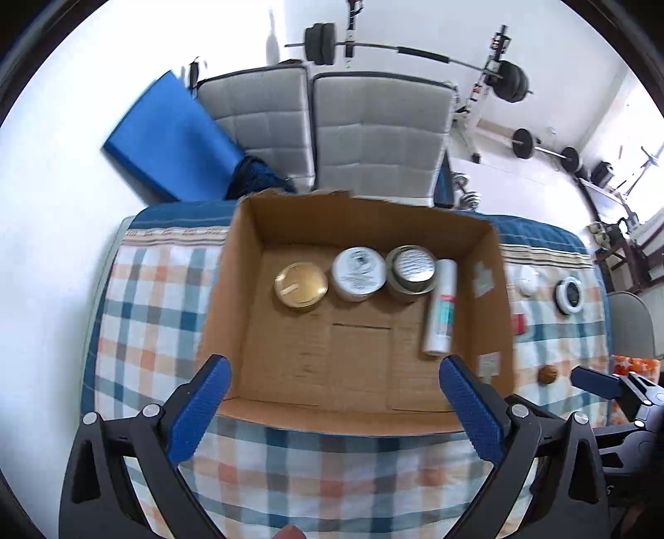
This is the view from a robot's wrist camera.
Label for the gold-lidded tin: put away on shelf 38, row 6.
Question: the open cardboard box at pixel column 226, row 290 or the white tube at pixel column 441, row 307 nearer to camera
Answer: the open cardboard box

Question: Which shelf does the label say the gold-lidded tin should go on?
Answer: Shelf 38

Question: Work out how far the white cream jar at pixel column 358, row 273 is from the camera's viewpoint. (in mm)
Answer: 337 mm

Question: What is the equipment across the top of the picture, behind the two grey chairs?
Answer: A barbell on a rack

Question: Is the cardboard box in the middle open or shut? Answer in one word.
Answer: Open

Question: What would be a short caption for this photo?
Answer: Gripper over a box of containers

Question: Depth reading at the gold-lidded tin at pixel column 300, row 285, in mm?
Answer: 339 mm

